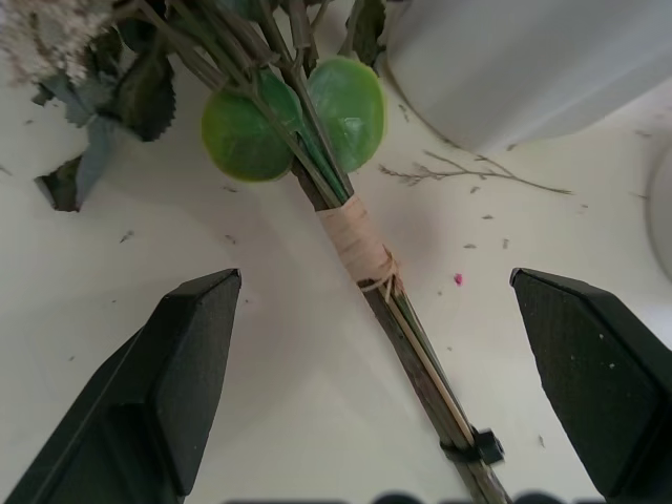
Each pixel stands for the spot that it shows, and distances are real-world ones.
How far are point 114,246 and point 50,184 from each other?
0.081 ft

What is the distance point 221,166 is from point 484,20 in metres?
0.079

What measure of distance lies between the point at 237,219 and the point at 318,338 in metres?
0.046

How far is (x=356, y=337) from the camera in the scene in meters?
0.138

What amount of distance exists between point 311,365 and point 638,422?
0.295ft

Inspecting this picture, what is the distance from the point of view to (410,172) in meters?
0.150

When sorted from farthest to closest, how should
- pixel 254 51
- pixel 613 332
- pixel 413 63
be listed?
pixel 413 63, pixel 254 51, pixel 613 332

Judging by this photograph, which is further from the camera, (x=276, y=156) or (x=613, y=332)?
(x=276, y=156)

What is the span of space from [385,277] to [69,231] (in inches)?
3.64

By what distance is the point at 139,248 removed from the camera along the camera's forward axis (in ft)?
0.402

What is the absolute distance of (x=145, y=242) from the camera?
0.403 ft

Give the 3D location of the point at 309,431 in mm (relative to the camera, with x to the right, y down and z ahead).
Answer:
(-8, 57, 132)

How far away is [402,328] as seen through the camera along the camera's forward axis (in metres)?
0.123

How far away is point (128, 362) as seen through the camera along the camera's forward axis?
0.064m

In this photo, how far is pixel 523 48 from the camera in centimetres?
10.4

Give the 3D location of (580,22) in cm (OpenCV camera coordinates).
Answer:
(5.5, -5.3, 9.2)

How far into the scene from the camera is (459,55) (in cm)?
11.8

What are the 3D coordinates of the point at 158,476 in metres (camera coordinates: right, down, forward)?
(-0.029, 0.036, 0.066)

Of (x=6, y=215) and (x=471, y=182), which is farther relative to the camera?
(x=471, y=182)

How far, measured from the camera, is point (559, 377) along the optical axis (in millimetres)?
84

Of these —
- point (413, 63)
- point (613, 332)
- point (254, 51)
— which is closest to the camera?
point (613, 332)

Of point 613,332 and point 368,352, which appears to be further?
point 368,352

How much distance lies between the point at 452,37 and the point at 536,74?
0.025m
